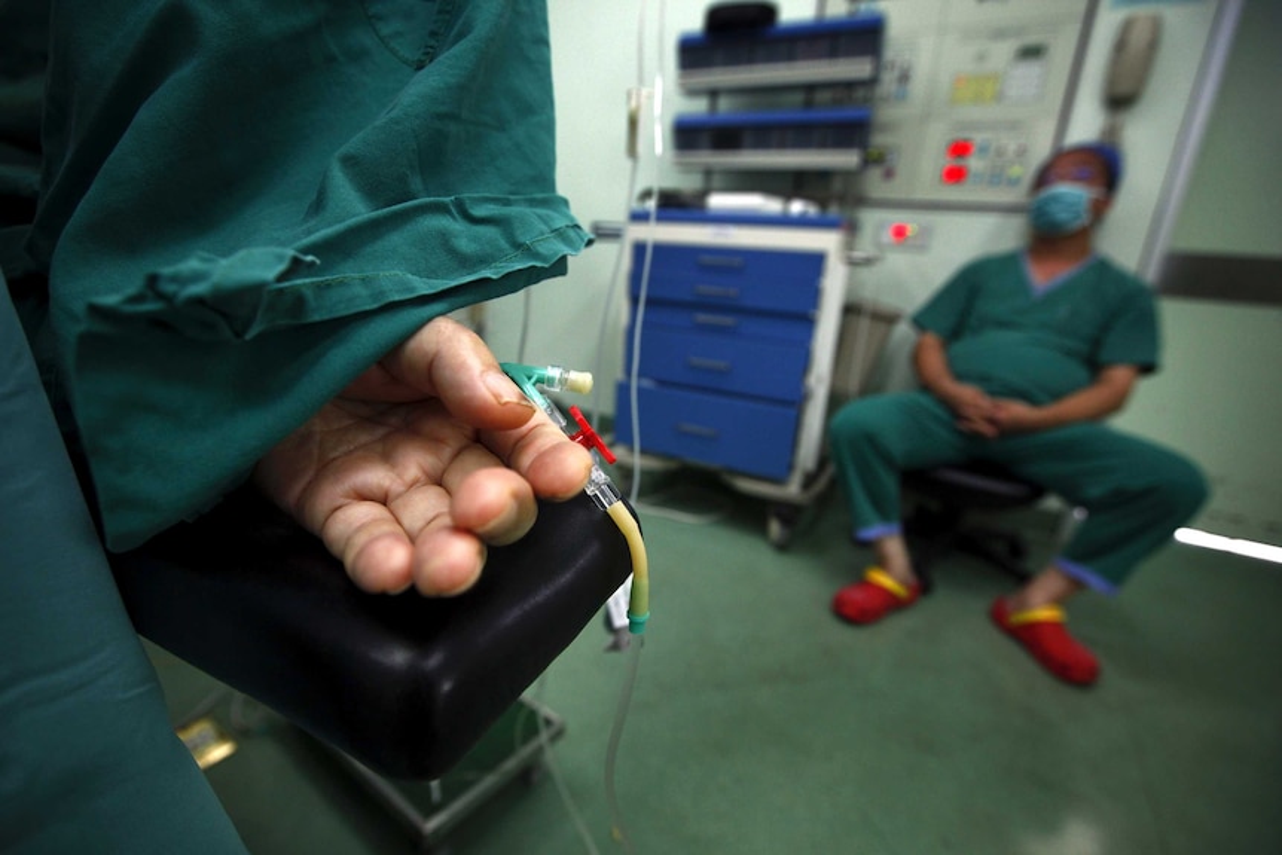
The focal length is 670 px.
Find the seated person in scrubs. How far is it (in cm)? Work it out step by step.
Position in the image: (1026, 412)
Endpoints: (991, 617), (1084, 144)
Size in the image = sqrt((1084 - 991)^2 + (617 - 144)^2) = 482 px
True size: about 104.1 cm
Distance = focal length * true size / size in the image = 670 * 104.1 / 482 = 144.7 cm
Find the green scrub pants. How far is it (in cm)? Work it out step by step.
Position in the image: (1049, 460)
Endpoints: (829, 436), (1194, 510)
Size in the image = sqrt((1194 - 829)^2 + (510 - 436)^2) = 372 px
True size: about 76.4 cm
Distance = focal length * true size / size in the image = 670 * 76.4 / 372 = 137.6 cm
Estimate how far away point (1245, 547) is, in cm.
159.1
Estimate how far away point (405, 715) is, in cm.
48.9
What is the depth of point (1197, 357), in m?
1.563
